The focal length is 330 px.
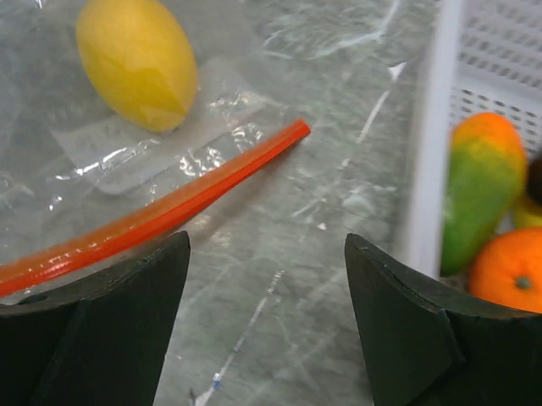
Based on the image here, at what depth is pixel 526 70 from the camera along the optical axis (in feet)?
0.952

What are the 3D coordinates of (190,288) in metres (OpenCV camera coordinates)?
(-0.058, 0.057, 0.219)

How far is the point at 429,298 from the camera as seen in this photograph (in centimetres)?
7.8

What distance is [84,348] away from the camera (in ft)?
0.235

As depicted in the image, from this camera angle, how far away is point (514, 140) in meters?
0.214

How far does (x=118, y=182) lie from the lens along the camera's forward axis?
23.1 cm

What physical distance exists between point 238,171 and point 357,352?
14.7cm

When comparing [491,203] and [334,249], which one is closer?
[491,203]

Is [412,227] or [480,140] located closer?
[412,227]

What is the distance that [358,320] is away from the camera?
129mm

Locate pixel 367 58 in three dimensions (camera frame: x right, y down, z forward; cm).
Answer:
(8.0, -12.7, 29.5)

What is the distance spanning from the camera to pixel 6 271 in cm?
17.4

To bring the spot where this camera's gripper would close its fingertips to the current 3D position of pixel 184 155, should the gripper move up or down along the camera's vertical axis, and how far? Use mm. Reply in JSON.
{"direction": "up", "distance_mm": 52}

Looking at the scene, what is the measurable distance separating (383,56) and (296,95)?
0.094 m

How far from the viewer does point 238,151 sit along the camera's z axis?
25.1cm

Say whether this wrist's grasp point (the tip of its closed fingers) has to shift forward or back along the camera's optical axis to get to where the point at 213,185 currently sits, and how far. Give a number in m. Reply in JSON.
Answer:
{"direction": "forward", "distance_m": 0.066}

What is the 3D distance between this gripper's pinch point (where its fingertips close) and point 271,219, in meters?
0.091

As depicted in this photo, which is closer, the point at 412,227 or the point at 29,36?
the point at 412,227

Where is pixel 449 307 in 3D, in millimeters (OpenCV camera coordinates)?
(37, 23, 71)

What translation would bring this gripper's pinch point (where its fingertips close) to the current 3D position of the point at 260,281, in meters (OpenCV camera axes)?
(-0.007, 0.036, 0.078)

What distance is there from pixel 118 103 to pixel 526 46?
31.7 cm

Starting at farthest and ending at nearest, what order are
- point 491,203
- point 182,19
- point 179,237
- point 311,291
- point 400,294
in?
point 182,19 → point 311,291 → point 491,203 → point 179,237 → point 400,294

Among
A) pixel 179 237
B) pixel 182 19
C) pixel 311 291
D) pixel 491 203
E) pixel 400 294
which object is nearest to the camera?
pixel 400 294

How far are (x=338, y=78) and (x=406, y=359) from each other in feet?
0.822

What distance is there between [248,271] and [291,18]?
0.223m

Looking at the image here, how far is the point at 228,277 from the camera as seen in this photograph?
8.86 inches

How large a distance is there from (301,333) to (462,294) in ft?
0.513
